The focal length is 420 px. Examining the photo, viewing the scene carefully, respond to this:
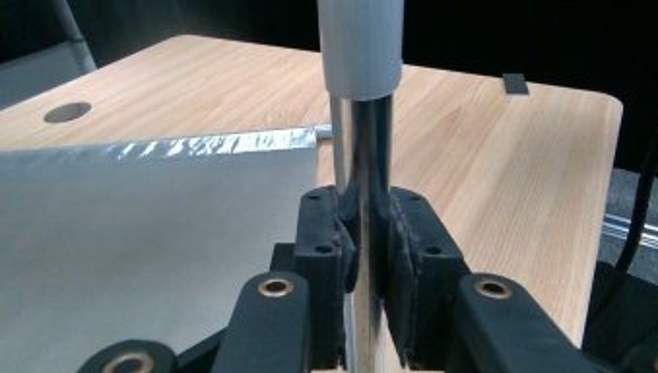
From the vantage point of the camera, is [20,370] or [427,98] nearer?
[20,370]

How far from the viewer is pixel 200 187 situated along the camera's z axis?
0.327 metres

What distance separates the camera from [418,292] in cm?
7.7

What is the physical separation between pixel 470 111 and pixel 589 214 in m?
0.155

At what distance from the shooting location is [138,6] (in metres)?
1.997

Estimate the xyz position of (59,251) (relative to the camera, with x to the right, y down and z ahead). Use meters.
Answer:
(-0.184, 0.044, 0.279)

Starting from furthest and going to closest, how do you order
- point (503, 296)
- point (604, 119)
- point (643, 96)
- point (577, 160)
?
1. point (643, 96)
2. point (604, 119)
3. point (577, 160)
4. point (503, 296)

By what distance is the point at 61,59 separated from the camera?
1.521m

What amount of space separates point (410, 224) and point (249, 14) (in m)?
1.385

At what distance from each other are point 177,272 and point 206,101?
0.804 feet

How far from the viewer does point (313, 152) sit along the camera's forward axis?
35.7cm

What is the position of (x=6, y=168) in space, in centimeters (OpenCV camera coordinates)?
(-29.3, -1.7, 37.2)

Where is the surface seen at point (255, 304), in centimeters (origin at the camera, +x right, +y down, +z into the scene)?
(-1.2, 1.9, 6.6)

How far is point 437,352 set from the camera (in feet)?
0.267

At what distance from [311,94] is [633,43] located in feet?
2.739

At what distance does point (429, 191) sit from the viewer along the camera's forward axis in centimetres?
30.5

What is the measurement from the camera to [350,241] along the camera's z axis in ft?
0.291

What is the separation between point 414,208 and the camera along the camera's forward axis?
97 millimetres

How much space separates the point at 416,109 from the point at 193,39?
15.23 inches

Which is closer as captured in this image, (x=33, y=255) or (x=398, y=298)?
(x=398, y=298)

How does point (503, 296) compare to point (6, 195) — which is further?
point (6, 195)

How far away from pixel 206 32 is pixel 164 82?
0.990 metres

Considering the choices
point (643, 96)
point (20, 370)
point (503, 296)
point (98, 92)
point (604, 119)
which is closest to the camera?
point (503, 296)
